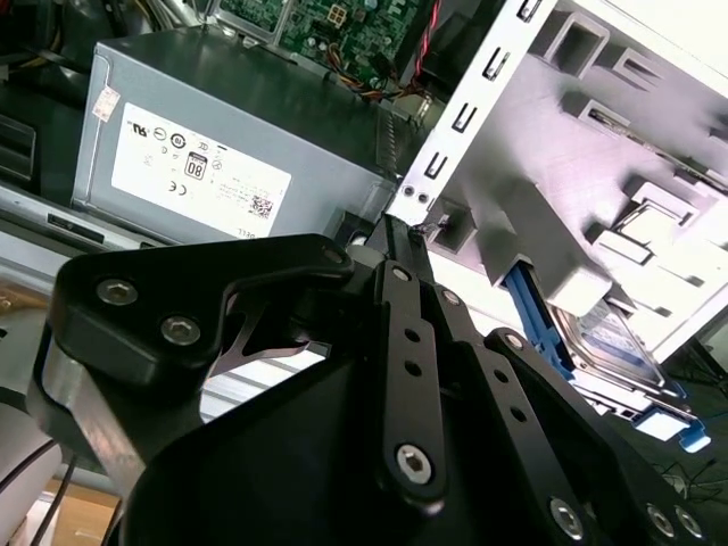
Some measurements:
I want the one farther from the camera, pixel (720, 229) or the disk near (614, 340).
pixel (720, 229)

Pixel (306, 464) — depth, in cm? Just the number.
6.4

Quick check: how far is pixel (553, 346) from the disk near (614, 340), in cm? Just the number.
7.0

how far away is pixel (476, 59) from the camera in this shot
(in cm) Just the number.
16.6

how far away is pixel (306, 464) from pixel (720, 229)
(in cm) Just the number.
45.5

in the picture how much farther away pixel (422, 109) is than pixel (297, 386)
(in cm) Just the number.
23.0

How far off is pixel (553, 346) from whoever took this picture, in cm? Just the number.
28.3

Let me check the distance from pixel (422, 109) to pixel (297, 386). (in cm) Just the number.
26.9

